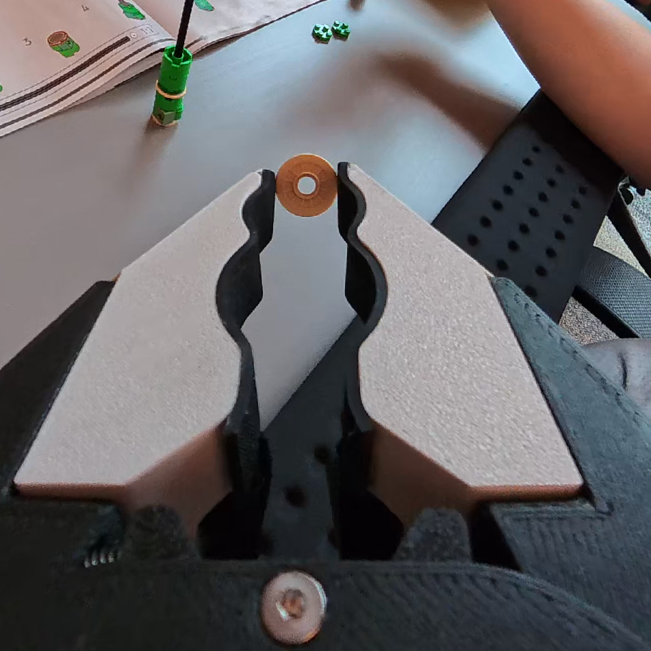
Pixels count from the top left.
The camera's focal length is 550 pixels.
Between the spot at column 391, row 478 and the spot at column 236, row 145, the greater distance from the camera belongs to the spot at column 236, row 145.
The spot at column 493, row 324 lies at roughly 0.09 m from the camera.
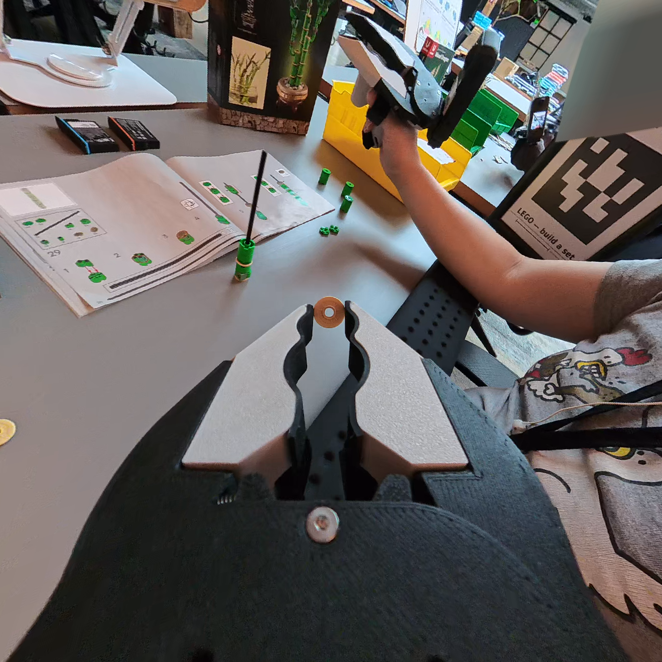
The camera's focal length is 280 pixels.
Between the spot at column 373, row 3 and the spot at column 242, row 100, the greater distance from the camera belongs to the spot at column 373, row 3.
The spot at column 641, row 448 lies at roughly 0.22 m from the camera.
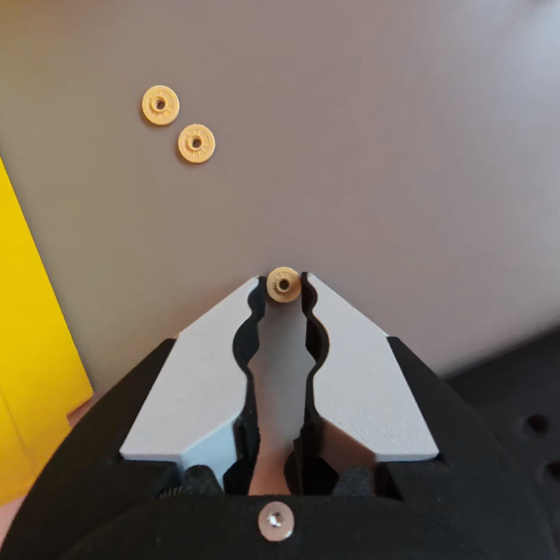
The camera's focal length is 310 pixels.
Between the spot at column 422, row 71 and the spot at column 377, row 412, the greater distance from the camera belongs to the spot at column 422, row 71.
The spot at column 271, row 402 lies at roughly 0.16 m from the camera.
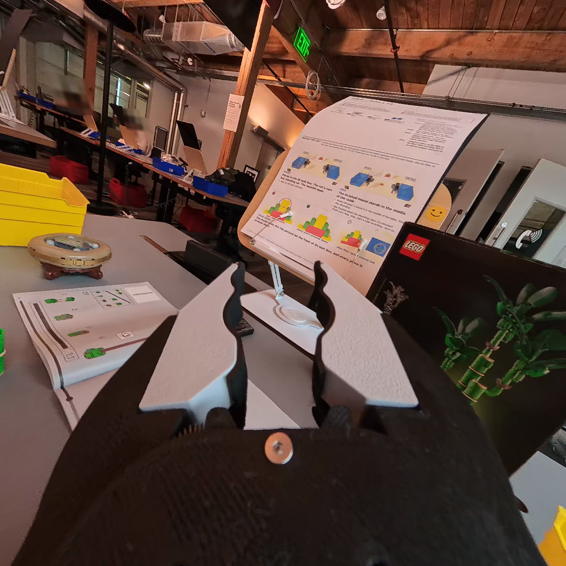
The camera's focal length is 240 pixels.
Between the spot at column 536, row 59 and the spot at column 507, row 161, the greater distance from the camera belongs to the spot at column 507, row 161.
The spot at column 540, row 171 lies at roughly 2.93 m from the camera.
